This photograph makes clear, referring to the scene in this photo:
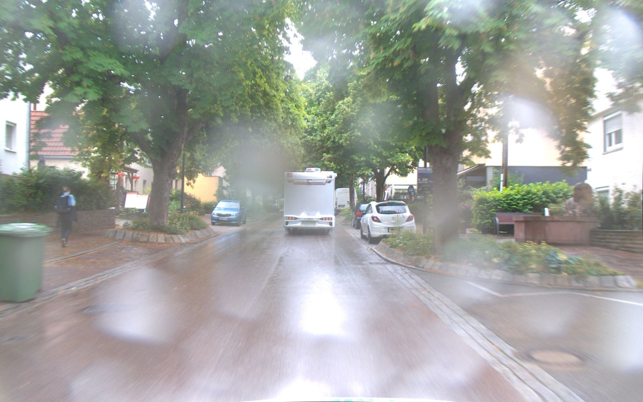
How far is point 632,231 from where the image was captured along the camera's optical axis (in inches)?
606

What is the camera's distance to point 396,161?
30.6 m

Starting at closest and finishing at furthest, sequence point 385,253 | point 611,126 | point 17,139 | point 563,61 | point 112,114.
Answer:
point 563,61, point 385,253, point 112,114, point 611,126, point 17,139

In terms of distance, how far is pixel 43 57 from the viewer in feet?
48.9

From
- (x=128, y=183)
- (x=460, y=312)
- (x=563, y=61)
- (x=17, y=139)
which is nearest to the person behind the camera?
(x=460, y=312)

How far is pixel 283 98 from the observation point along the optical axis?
23.6 metres

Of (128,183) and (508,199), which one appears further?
(128,183)

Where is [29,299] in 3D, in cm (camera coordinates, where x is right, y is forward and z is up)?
(-446, 812, -147)

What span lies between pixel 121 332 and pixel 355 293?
3848 mm

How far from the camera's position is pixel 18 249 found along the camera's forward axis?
25.9 feet

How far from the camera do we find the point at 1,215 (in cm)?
1618

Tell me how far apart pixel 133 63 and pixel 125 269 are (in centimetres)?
737

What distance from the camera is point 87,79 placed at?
16028 millimetres

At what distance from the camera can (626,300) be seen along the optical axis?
27.3 feet

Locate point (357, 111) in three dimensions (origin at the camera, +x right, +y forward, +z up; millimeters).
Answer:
(1753, 30705, 4695)

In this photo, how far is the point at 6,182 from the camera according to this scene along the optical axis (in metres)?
16.3

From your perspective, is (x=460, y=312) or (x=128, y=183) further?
(x=128, y=183)

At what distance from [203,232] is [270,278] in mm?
11593

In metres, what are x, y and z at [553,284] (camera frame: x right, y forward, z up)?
(4.17, 9.94, -1.52)

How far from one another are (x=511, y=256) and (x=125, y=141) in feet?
47.7

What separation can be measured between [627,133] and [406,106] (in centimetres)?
1073

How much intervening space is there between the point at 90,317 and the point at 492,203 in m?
18.3

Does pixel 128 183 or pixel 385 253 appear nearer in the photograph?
pixel 385 253
